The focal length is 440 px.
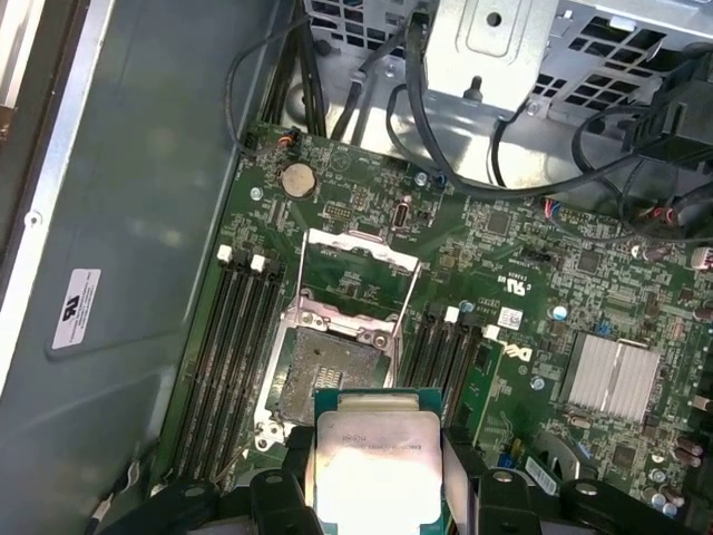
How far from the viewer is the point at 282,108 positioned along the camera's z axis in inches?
11.28

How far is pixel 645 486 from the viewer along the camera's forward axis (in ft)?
0.85

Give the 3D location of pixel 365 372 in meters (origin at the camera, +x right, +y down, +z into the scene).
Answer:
(0.007, 0.060, 0.264)

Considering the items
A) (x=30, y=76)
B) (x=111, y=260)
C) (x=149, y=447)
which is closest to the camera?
(x=30, y=76)

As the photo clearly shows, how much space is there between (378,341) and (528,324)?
3.57 inches

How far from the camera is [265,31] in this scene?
261mm

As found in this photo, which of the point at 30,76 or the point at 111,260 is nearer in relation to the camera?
the point at 30,76

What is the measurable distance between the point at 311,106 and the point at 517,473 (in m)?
0.24

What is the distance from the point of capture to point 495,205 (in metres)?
0.27

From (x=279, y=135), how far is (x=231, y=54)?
0.185 ft

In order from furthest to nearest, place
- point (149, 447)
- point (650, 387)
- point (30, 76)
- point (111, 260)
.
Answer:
point (149, 447) → point (650, 387) → point (111, 260) → point (30, 76)

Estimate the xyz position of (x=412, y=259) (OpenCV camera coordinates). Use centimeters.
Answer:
(3.5, -0.8, 26.5)

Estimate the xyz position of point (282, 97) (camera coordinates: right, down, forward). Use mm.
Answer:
(-46, -114, 286)

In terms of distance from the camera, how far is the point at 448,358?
261 mm

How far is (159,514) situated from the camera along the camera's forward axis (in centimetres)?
9.6

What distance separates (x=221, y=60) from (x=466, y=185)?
14.4cm

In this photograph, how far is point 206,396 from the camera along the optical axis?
0.877 ft

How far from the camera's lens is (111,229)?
16.9cm

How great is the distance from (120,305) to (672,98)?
261mm

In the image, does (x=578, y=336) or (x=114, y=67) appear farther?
(x=578, y=336)

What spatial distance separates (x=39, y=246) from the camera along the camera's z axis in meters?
0.12

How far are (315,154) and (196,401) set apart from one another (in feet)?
0.55

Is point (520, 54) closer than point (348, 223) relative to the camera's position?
Yes
